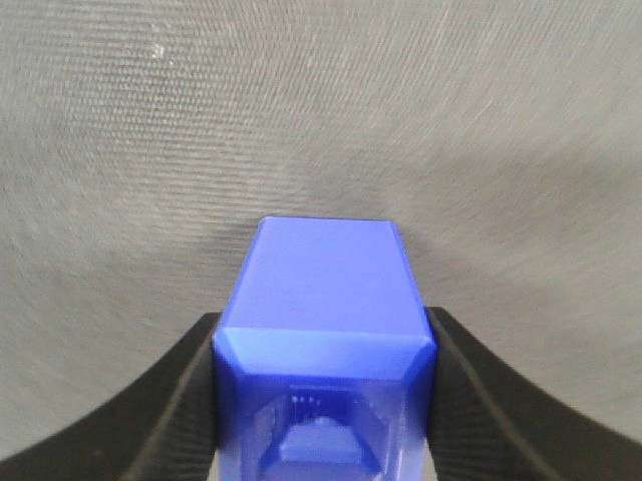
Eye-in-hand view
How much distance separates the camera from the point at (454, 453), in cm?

9.6 centimeters.

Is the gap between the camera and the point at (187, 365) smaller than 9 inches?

yep

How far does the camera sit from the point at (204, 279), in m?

The camera is 0.180 meters from the point at (204, 279).

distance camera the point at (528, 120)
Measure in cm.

Roughly 16.1 centimeters.

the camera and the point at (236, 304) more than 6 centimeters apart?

yep

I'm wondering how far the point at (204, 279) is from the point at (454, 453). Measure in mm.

About 111 millimeters.

